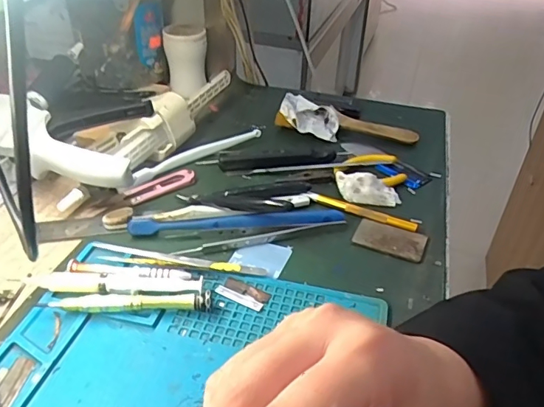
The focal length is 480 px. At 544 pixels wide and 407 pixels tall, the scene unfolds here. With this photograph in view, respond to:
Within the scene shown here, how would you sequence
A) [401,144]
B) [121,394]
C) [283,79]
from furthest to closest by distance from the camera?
[283,79]
[401,144]
[121,394]

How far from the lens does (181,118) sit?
52.0cm

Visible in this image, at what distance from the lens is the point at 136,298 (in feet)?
1.127

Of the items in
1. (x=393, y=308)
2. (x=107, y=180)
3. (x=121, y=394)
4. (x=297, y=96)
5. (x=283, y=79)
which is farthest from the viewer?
(x=283, y=79)

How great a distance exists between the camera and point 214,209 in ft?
1.430

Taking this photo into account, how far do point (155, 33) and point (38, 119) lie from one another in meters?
0.224

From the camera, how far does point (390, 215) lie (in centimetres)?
43.7

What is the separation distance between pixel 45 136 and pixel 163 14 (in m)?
0.270

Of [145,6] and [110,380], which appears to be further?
[145,6]

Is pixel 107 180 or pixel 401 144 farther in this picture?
pixel 401 144

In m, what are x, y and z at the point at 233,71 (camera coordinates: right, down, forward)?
(-0.053, -0.184, 0.683)

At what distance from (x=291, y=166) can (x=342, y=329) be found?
331mm

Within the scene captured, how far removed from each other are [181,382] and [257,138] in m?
0.304

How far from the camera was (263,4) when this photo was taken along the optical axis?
46.47 inches

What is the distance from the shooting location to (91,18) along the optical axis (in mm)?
582

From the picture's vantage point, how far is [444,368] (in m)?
0.198

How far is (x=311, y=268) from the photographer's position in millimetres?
396

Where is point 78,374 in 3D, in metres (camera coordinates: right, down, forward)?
(-0.123, 0.110, 0.309)

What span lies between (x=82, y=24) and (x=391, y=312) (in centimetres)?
49.1

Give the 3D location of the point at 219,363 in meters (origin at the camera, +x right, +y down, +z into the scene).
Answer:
(-0.035, 0.106, 0.318)

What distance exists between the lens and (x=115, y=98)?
0.623m

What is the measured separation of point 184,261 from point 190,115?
20.4cm

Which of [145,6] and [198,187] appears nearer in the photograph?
[198,187]
